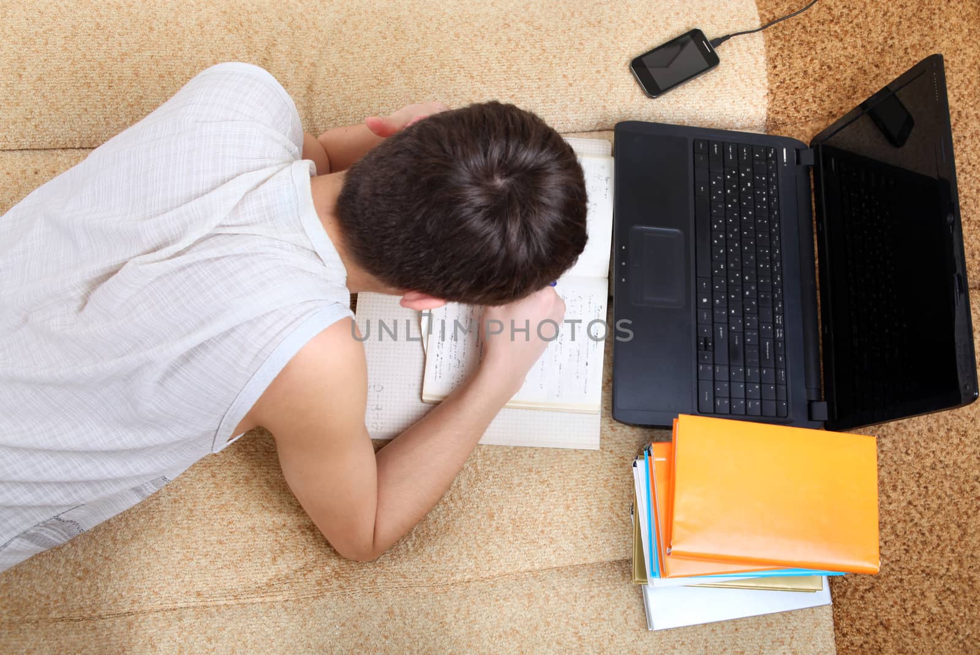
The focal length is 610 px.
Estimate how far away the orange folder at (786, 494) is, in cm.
70.2
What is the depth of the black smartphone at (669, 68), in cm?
87.7
